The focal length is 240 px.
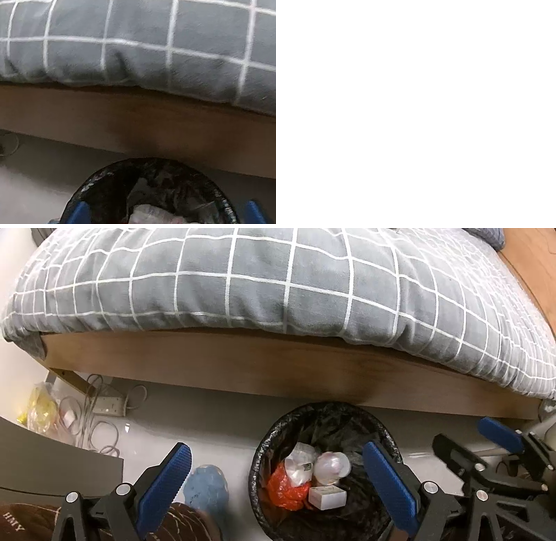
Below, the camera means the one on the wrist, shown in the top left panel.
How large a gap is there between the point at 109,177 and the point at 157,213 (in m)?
0.164

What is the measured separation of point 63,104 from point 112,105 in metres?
0.066

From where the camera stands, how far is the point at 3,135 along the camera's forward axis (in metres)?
0.768

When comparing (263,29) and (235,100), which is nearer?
(263,29)

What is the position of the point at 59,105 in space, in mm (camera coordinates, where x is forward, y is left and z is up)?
(283, 95, 10)

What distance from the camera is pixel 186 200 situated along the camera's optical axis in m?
0.395

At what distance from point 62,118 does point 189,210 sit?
0.926 feet

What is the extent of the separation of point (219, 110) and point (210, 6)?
0.317ft

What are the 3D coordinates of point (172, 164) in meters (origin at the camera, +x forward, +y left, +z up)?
(0.345, -0.050, -0.076)

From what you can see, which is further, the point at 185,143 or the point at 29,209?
the point at 29,209

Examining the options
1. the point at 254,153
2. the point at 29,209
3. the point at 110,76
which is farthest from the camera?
the point at 29,209

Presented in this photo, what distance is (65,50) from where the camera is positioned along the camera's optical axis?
171 millimetres

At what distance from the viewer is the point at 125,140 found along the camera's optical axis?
33.1 cm

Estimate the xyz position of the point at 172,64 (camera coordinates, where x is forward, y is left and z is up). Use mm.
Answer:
(155, -22, 31)

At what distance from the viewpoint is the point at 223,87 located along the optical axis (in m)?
0.152

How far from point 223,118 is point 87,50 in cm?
13.3

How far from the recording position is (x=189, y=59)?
5.90 inches

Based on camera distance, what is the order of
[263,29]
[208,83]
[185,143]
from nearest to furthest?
[263,29]
[208,83]
[185,143]

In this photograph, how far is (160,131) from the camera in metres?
0.275

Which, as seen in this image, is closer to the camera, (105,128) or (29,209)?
(105,128)

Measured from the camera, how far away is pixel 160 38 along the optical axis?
15.1 centimetres

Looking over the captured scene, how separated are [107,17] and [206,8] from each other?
0.220 feet

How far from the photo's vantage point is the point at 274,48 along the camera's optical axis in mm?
130
